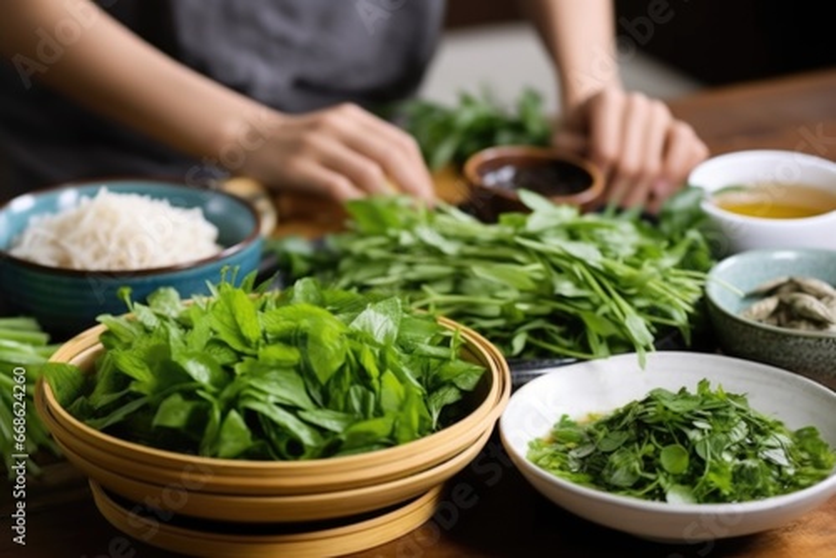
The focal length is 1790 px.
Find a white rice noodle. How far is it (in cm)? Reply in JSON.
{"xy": [117, 234], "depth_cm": 118.3}
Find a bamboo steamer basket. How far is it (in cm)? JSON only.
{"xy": [280, 471], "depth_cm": 94.8}
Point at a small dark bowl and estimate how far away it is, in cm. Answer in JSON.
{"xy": [530, 176], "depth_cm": 139.2}
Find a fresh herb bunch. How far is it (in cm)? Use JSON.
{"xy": [522, 273], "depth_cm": 114.1}
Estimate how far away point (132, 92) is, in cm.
140.3
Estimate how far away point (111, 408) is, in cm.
101.1
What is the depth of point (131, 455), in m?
0.96
